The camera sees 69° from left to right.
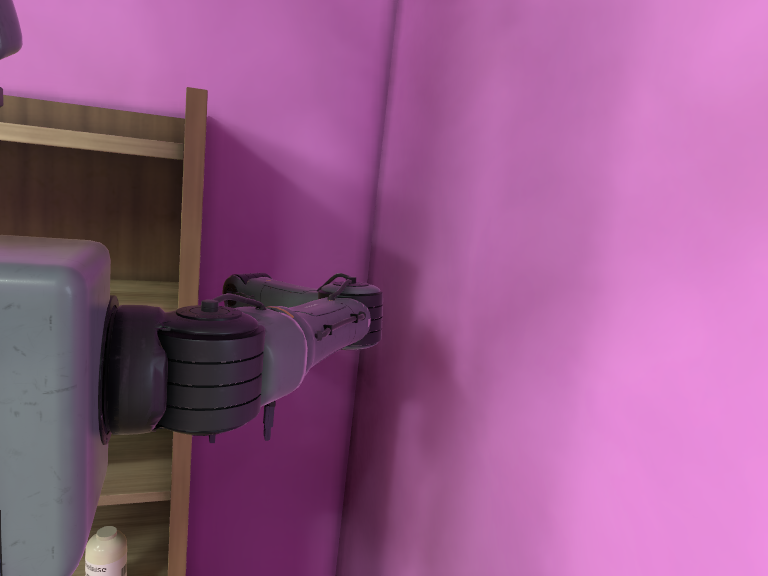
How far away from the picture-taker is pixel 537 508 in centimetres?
70.0

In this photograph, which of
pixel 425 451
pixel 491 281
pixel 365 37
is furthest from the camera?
pixel 365 37

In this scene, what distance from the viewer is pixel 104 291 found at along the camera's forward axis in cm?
45.2

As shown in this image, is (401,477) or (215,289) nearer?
(401,477)

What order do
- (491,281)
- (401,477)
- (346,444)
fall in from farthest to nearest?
(346,444) > (401,477) > (491,281)

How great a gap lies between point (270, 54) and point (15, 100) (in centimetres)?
50.8

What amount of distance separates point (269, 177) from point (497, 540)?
0.891 metres

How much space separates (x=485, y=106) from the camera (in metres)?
0.869

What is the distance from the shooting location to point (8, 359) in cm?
36.0

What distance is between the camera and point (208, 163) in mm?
1234

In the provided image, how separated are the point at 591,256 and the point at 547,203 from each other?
4.39 inches

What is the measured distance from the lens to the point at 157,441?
1054 millimetres

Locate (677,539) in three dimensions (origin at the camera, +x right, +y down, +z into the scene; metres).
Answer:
(0.263, 0.226, 0.501)

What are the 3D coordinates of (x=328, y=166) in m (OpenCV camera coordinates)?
(-0.131, -0.286, 1.317)

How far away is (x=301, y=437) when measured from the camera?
4.779 feet

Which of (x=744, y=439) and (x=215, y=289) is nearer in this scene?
(x=744, y=439)

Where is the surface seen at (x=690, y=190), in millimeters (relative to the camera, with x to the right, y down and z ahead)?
(276, -88, 503)

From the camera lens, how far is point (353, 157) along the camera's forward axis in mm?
1331

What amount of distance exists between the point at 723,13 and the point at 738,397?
1.066 feet

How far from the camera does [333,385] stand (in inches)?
57.12

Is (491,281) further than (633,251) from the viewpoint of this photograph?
Yes

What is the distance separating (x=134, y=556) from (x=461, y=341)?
31.54 inches

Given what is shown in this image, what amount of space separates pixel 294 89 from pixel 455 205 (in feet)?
1.758
